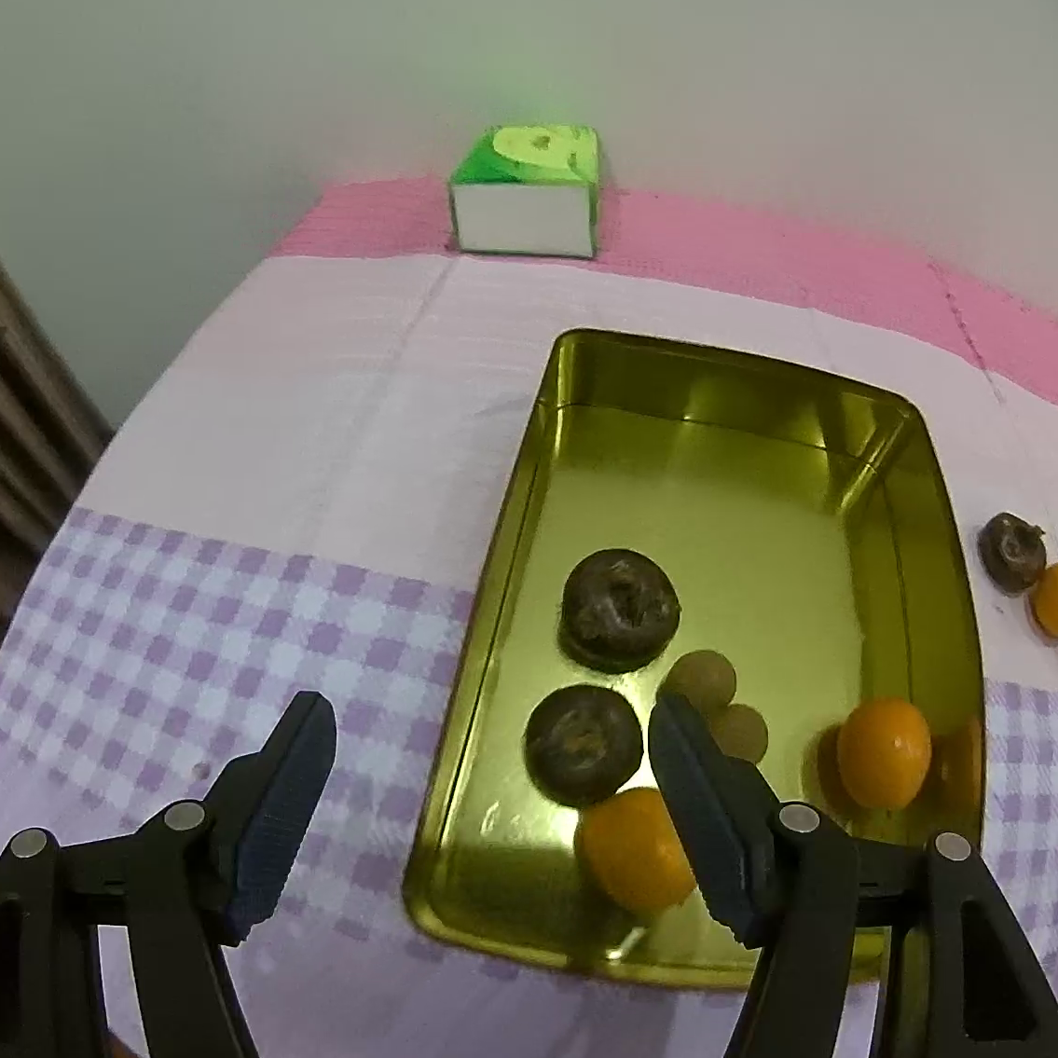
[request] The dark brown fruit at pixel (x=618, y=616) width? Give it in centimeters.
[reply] 4.2 cm
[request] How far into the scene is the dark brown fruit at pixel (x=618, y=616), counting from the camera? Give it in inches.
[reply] 7.4 in
